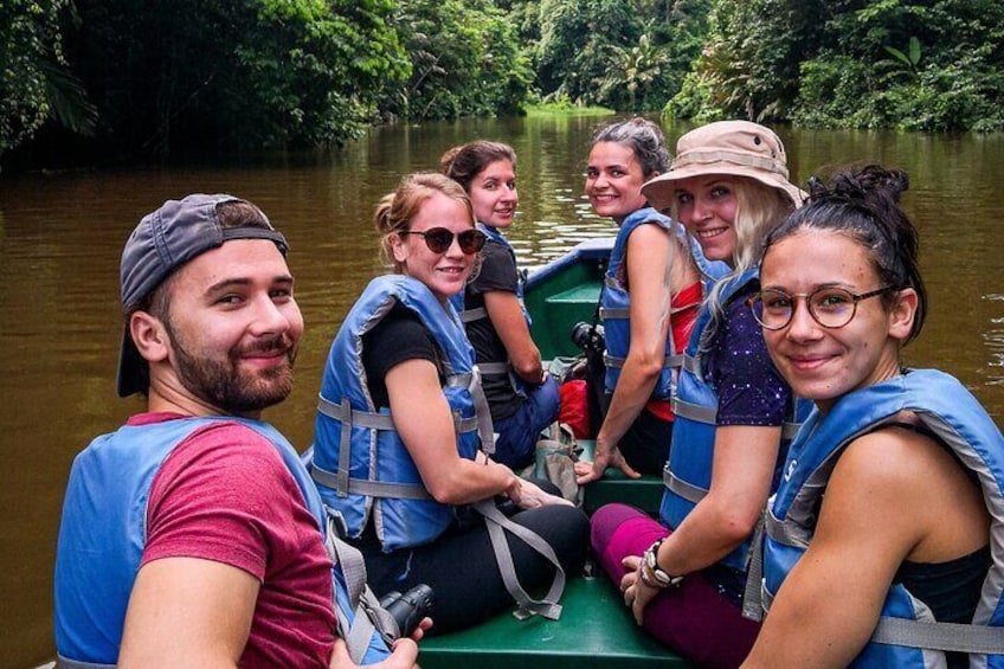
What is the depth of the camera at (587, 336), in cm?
386.7
